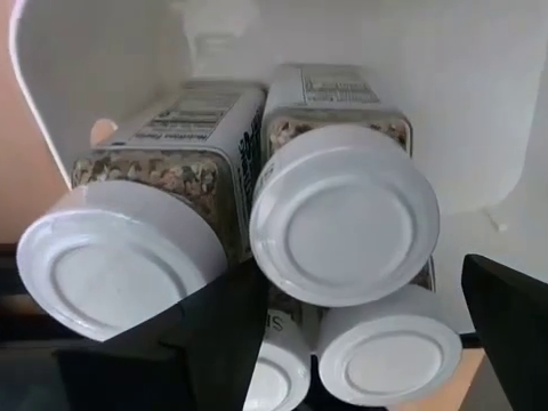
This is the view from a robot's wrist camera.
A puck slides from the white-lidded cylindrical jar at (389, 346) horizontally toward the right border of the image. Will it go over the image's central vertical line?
No.
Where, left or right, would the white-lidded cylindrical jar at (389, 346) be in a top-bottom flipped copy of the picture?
Right.
